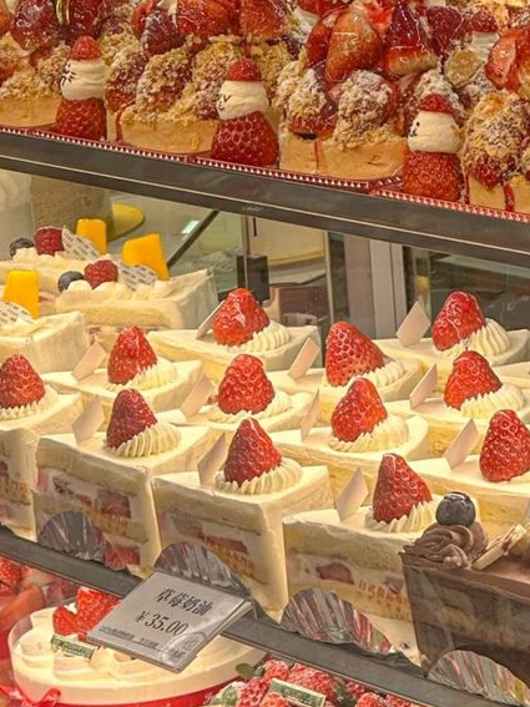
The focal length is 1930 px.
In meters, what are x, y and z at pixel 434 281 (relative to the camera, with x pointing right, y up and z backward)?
(0.25, 0.10, -2.81)

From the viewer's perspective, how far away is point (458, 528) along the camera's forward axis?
2030mm

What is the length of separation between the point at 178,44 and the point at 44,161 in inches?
8.6

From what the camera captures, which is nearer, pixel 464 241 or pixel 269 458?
pixel 464 241

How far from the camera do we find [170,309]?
2.84 meters

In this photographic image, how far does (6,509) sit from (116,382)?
234mm

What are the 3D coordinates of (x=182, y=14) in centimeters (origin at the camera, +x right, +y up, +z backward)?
(-10, 40, -228)

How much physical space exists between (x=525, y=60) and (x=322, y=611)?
2.34ft

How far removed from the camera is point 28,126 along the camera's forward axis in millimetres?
2437

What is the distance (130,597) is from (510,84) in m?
0.78

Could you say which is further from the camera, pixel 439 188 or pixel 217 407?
pixel 217 407

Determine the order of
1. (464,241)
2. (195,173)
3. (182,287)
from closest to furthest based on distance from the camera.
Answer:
(464,241), (195,173), (182,287)

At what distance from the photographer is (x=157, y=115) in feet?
7.38

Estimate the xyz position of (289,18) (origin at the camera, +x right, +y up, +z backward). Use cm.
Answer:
(3, 39, -225)

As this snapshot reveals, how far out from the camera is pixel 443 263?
2793mm

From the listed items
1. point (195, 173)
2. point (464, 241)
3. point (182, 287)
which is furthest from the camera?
point (182, 287)

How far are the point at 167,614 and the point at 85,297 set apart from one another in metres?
0.81

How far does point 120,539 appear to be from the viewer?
248 cm

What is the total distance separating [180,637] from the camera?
214 cm

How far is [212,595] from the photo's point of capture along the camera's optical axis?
2.24m

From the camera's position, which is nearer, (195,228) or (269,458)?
(269,458)

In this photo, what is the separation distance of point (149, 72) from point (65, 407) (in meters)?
0.57

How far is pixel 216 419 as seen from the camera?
2.52 meters
